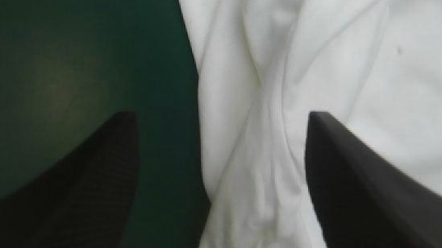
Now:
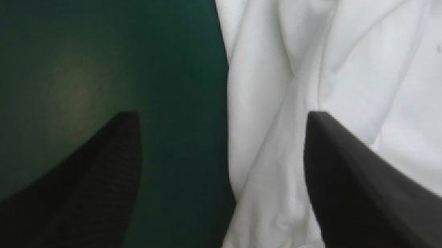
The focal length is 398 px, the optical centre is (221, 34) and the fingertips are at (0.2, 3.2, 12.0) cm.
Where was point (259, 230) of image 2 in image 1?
[232, 230]
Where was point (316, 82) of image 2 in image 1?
[280, 93]
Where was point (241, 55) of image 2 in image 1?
[210, 66]
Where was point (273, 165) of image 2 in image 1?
[243, 170]
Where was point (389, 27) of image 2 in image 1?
[348, 38]
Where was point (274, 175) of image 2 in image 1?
[244, 179]
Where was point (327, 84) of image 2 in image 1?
[290, 95]
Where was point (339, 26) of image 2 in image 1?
[299, 40]
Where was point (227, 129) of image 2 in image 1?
[199, 135]
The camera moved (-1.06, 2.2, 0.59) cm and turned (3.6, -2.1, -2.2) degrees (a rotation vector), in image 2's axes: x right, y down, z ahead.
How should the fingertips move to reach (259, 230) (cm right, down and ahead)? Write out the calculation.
In image 1: (232, 230)
Lens distortion: small
Corrected for the turn = (232, 230) rotated by (-3.6, 2.1, 2.2) degrees = (239, 263)
Disparity in y = 263 - 230 = 33 px
Pixels from centre = 263 - 34 = 229 px
Depth = (focal length * move down - pixels from centre * move ahead) / disparity = (398 * 2.2 - 229 * 0.59) / 33 = (875.6 - 135.11) / 33 = 740.49 / 33 = 22.4 cm
Right of the camera = (x - centre x) * depth / focal length = (259 - 221) * 22.4 / 398 = 2.1 cm
Down from the camera = (y - centre y) * depth / focal length = (230 - 34) * 22.4 / 398 = 11.0 cm
Offset = (right, down, depth) - fingertips = (2.1, 11.0, 22.4) - (0.2, 3.2, 12.0) = (1.9, 7.8, 10.4) cm
Is that point where the fingertips would close? no
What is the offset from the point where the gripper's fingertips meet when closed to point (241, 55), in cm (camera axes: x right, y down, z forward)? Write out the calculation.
In image 1: (210, 66)
Lens distortion: small
Corrected for the turn = (210, 66) rotated by (-3.6, 2.1, 2.2) degrees = (223, 91)
Disparity in y = 91 - 55 = 36 px
Pixels from centre = 91 - 34 = 57 px
Depth = (focal length * move down - pixels from centre * move ahead) / disparity = (398 * 2.2 - 57 * 0.59) / 36 = (875.6 - 33.63) / 36 = 841.97 / 36 = 23.4 cm
Right of the camera = (x - centre x) * depth / focal length = (241 - 221) * 23.4 / 398 = 1.2 cm
Down from the camera = (y - centre y) * depth / focal length = (55 - 34) * 23.4 / 398 = 1.2 cm
Offset = (right, down, depth) - fingertips = (1.2, 1.2, 23.4) - (0.2, 3.2, 12.0) = (1.0, -2.0, 11.4) cm
Is that point where the fingertips would close? no
